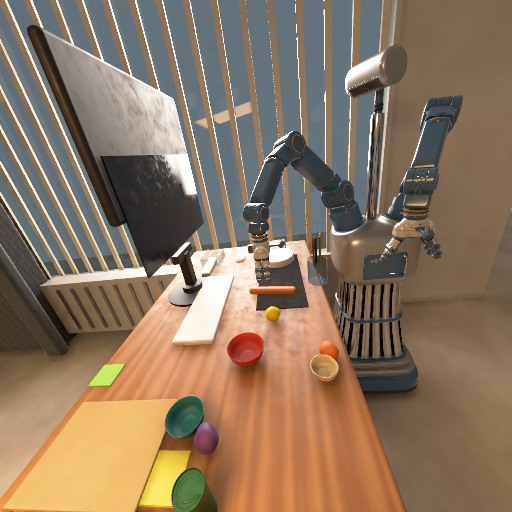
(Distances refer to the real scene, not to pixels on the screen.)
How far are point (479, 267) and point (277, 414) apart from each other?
2.103 meters

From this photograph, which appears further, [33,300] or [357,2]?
[33,300]

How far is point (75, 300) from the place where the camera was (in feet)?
6.223

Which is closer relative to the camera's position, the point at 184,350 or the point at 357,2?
the point at 184,350

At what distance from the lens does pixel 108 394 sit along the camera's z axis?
0.676m

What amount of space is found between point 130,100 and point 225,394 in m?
0.985

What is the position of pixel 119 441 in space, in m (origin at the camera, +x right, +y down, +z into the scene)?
(-0.332, 0.452, 0.540)

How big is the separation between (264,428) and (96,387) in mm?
554

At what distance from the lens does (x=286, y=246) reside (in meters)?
1.524

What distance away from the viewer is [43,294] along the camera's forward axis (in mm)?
1887

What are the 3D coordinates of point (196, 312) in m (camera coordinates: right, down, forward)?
(-0.255, 0.242, 0.951)

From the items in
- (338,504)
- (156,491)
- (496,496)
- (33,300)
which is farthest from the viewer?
(33,300)

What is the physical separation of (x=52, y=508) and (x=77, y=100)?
0.894 metres

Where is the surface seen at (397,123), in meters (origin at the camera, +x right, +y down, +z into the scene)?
(0.885, -0.829, 1.388)

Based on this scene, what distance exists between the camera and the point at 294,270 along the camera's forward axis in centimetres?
119.0

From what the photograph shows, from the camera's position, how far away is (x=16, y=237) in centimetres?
173.5

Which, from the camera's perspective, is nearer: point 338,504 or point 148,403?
point 338,504

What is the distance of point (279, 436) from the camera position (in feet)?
1.683

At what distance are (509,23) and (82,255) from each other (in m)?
3.165

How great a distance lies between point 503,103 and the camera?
1.310 metres

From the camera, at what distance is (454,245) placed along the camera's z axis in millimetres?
1688

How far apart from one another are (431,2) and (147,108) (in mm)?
1560

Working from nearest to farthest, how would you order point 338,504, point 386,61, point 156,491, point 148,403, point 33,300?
point 338,504
point 156,491
point 148,403
point 386,61
point 33,300
